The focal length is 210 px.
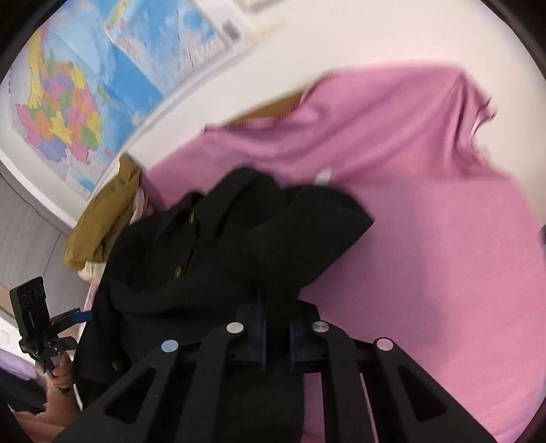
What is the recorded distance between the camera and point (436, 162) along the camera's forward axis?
14.6cm

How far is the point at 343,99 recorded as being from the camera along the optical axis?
0.529ft

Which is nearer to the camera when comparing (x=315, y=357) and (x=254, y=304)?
(x=315, y=357)

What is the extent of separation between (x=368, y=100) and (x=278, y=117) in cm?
10.2

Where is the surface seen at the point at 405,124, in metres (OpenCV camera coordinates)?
(0.120, -0.100, 0.144)

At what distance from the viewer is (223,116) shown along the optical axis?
0.797 feet

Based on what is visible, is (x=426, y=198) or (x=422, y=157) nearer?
(x=426, y=198)

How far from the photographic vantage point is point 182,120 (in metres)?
0.261

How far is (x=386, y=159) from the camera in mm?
170

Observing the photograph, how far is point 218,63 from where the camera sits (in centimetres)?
18.1

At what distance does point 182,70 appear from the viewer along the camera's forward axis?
0.620 feet

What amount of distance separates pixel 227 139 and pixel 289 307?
24.0 centimetres

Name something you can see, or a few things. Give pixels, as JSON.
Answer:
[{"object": "sheet", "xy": [427, 204]}]

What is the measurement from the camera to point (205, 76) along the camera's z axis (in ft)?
0.646

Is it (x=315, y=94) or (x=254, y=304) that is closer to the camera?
(x=254, y=304)

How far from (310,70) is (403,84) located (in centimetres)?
9.6

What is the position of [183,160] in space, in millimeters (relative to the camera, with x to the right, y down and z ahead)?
(-151, -123, 310)

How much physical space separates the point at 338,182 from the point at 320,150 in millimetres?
42
